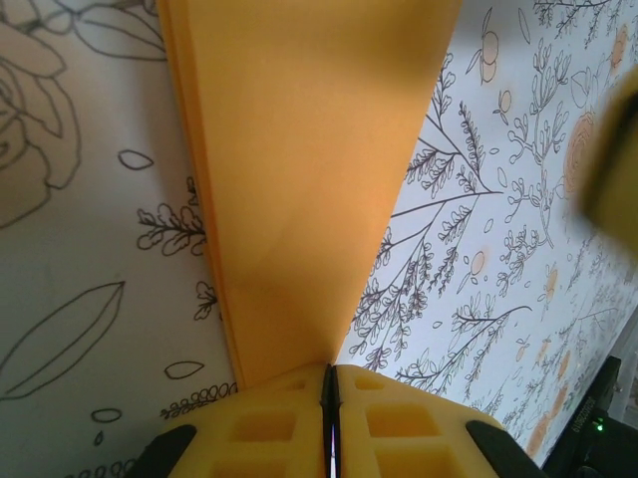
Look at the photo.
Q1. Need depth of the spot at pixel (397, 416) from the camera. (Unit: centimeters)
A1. 7.1 cm.

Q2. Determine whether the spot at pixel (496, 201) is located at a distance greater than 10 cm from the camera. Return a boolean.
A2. True

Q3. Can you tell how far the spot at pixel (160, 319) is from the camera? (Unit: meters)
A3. 0.064 m.

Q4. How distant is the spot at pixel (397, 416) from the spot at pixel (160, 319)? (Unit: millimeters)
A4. 45 mm.

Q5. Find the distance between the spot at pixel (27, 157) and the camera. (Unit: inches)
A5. 1.9 in.

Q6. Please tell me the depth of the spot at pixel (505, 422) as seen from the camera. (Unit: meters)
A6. 0.211 m.

